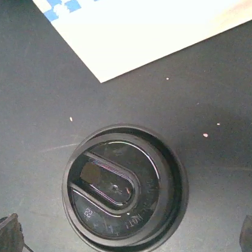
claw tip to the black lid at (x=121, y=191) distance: 5.4 centimetres.
